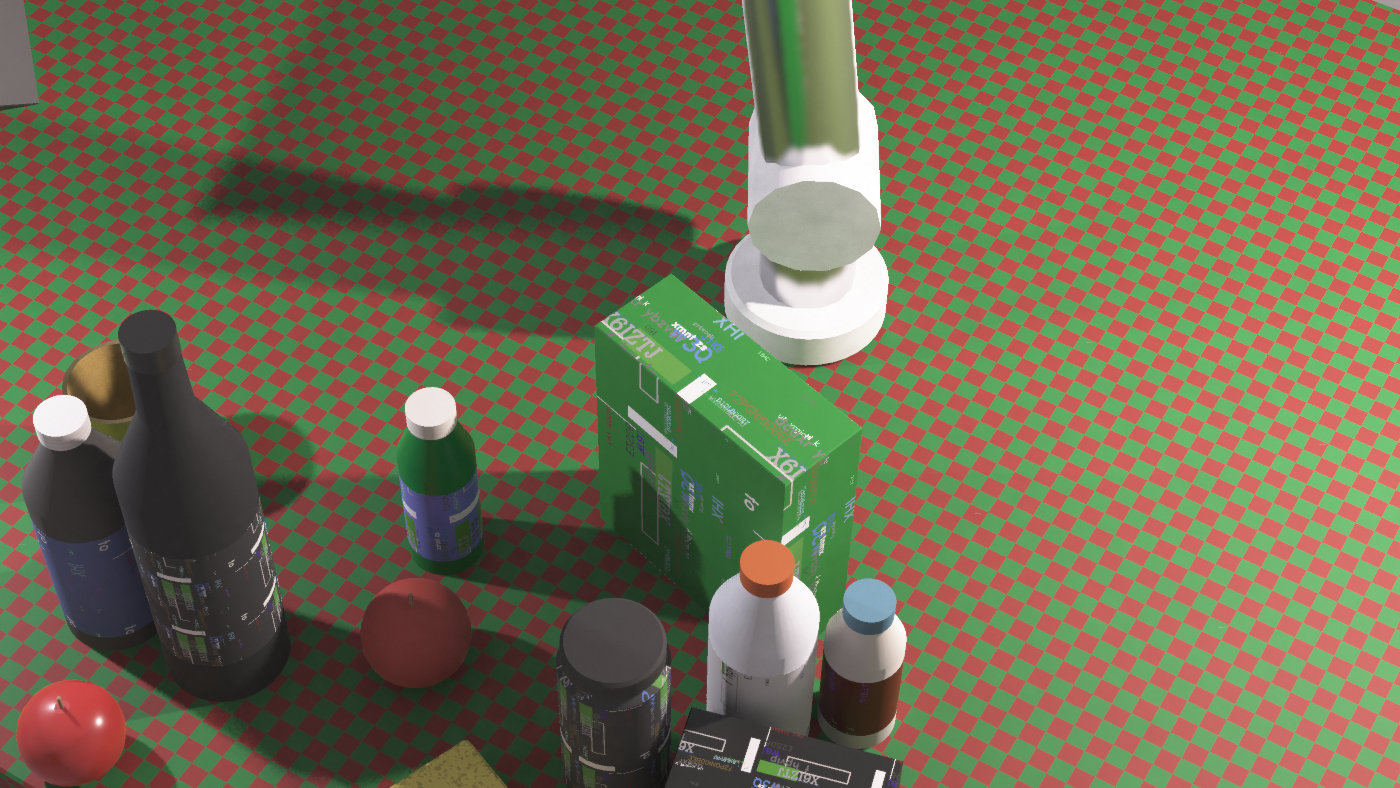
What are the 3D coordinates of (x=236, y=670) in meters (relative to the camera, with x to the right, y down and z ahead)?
(-0.277, 0.165, 1.435)

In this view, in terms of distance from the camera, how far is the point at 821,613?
1.474 m

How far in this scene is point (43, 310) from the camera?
5.423 feet

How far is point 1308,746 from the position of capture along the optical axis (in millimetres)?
1447

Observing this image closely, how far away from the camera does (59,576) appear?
1427 millimetres

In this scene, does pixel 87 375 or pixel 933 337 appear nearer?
pixel 87 375

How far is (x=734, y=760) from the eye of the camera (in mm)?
1347

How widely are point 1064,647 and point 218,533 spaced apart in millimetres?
523

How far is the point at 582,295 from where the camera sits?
166.7cm

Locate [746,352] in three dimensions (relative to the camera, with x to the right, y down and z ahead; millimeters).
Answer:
(27, -24, 1387)

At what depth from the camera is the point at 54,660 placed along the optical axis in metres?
1.475

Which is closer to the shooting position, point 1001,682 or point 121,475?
point 121,475

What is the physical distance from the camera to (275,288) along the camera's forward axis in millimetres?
1668

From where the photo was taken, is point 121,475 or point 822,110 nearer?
point 121,475

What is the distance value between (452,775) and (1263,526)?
21.62 inches

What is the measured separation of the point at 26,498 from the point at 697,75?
646 mm

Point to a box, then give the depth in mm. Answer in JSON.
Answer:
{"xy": [718, 449], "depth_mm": 1365}

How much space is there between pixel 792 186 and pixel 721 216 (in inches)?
8.49
